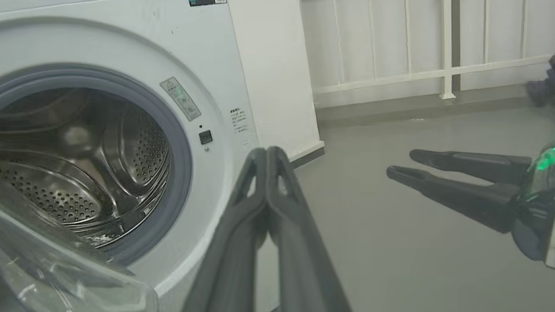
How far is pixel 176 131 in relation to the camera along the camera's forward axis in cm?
51.0

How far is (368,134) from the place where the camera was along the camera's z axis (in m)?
1.691

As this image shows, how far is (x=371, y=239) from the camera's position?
3.019 feet

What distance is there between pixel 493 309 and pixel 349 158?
883 millimetres

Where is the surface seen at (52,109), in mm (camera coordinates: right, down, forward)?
(-536, -109, 691)

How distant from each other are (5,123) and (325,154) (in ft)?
4.096

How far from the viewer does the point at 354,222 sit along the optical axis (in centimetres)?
101.2

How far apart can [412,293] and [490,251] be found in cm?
26.1

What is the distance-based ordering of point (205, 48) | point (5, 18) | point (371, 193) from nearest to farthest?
point (5, 18), point (205, 48), point (371, 193)

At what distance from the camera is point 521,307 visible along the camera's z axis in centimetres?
63.4

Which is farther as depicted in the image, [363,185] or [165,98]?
[363,185]

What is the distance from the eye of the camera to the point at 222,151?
0.564m

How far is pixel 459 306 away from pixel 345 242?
0.337 meters

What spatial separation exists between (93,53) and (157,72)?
9.1cm

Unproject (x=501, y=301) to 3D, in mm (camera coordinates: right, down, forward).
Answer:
(499, 325, 657)

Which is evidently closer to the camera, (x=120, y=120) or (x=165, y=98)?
(x=165, y=98)

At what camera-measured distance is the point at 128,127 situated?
798 millimetres

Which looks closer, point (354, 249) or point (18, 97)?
point (18, 97)

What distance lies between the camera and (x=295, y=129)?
4.574ft

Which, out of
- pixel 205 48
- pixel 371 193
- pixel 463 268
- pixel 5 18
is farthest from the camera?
pixel 371 193

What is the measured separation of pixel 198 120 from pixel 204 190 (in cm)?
13.3

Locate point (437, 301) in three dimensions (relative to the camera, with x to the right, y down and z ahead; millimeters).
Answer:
(368, 338, 693)

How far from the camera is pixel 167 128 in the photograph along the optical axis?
1.647ft
